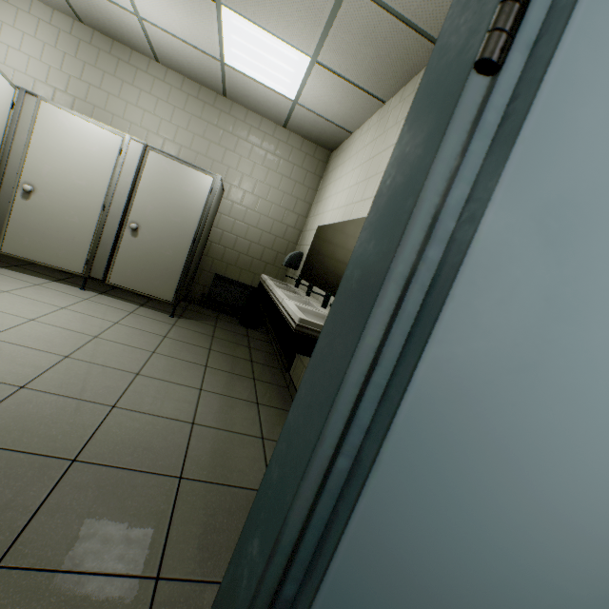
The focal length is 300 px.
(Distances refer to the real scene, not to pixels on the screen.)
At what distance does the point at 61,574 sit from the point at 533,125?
1.73 m

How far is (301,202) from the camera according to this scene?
5.36m

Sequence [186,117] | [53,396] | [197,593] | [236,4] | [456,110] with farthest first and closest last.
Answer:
1. [186,117]
2. [236,4]
3. [53,396]
4. [197,593]
5. [456,110]

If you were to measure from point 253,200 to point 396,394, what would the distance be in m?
5.17

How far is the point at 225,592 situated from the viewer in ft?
2.49

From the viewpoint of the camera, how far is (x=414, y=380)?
0.47m

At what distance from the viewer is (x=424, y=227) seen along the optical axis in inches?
20.9

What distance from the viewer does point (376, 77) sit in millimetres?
3061

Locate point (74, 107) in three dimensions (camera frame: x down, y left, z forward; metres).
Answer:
(-2.85, 3.32, 4.40)

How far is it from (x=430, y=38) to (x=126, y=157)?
11.1ft

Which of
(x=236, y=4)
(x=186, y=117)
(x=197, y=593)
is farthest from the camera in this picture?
(x=186, y=117)

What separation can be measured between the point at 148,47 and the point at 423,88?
522 cm

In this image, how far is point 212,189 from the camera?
391 centimetres

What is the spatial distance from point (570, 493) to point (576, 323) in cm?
32

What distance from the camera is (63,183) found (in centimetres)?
350

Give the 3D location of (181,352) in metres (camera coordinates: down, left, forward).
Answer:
(0.49, 1.26, 3.12)

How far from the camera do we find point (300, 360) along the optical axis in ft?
10.7

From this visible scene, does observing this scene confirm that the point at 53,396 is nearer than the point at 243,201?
Yes

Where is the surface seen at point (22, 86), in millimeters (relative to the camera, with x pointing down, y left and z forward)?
(-3034, 3920, 4230)

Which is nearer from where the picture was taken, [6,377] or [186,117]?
[6,377]

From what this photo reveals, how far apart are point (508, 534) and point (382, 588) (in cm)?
25

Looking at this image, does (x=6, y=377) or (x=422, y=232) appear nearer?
(x=422, y=232)

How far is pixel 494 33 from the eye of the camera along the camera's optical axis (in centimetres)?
46
